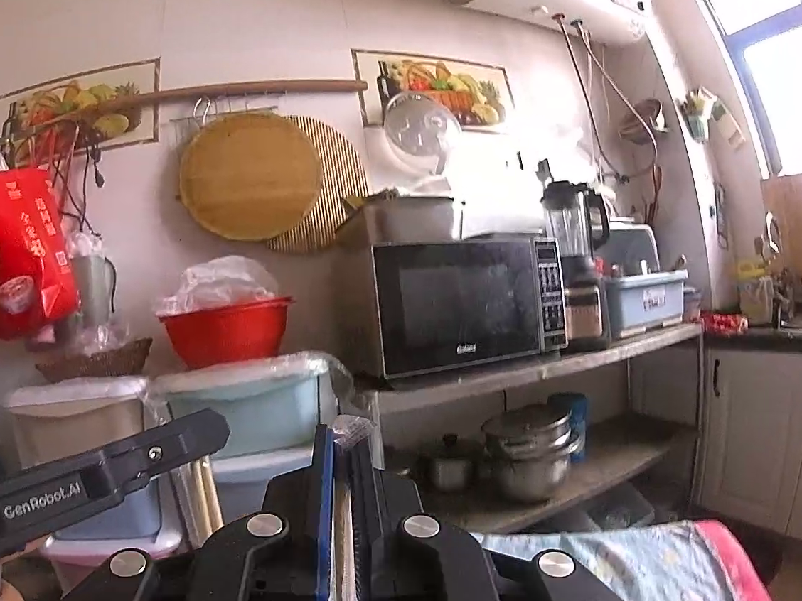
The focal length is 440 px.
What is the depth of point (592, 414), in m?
1.40
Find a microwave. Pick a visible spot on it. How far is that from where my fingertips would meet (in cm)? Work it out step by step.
Where the fingertips would meet: at (343, 453), depth ≈ 12.9 cm
Microwave: at (416, 309), depth ≈ 84.2 cm
Forward = object depth - fingertip depth = 84.2 - 12.9 = 71.3 cm
Right of the fingertips ≈ 14.8 cm
Down from the fingertips ≈ -8.2 cm
Total distance = sqrt(forward^2 + right^2 + down^2) = sqrt(71.3^2 + 14.8^2 + (-8.2)^2) = 73.3 cm
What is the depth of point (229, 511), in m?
0.79
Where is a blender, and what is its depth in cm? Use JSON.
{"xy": [567, 203], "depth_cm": 99.1}
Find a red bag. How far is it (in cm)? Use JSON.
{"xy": [6, 216], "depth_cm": 74.3}
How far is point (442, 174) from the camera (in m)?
1.18
